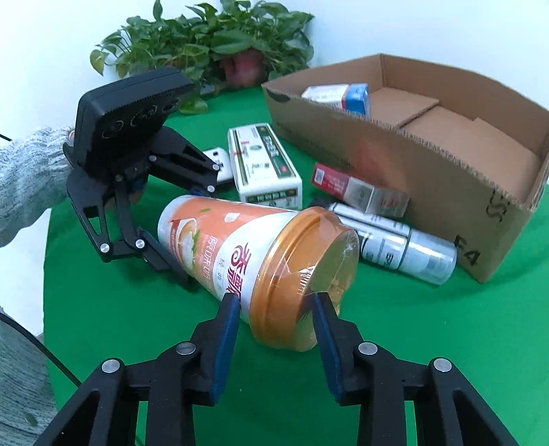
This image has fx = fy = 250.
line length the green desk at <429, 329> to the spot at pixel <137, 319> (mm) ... 231
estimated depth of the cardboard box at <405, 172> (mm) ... 198
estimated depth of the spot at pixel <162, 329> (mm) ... 177
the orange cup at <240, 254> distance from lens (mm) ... 110
